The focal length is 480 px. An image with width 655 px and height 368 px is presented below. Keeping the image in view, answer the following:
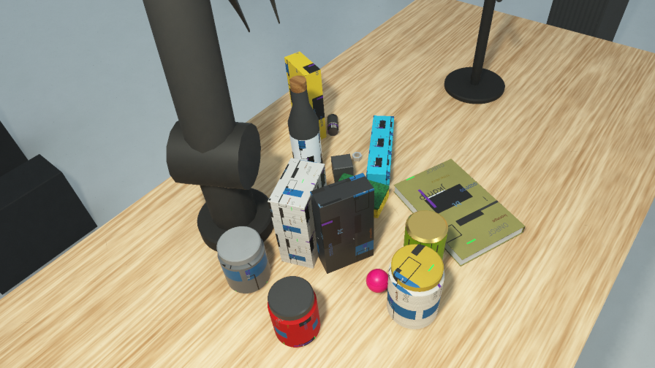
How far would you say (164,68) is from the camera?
0.66 metres

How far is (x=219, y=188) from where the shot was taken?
789 mm

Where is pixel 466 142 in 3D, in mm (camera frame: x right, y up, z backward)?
(307, 93, -1048)

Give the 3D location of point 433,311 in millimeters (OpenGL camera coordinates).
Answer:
(163, -195, -727)

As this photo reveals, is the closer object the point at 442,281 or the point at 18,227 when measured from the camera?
the point at 442,281

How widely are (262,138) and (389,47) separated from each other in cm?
48.9

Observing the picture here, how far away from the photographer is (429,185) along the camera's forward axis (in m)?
0.94

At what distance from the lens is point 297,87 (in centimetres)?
84.2

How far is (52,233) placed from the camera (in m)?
2.01

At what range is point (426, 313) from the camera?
2.349 feet

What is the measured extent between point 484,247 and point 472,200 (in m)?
0.11

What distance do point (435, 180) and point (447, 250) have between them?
0.16 m

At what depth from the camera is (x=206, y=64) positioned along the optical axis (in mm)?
649

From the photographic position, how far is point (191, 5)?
0.60 meters

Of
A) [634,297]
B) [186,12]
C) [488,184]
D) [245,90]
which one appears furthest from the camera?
[245,90]

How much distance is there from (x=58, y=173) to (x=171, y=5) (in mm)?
1611

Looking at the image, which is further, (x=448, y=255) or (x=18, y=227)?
(x=18, y=227)

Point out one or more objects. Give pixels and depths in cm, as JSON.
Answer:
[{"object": "ball", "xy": [377, 280], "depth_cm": 77.6}, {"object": "box", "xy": [297, 211], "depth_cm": 73.6}, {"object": "bottle", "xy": [303, 124], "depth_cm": 88.8}]
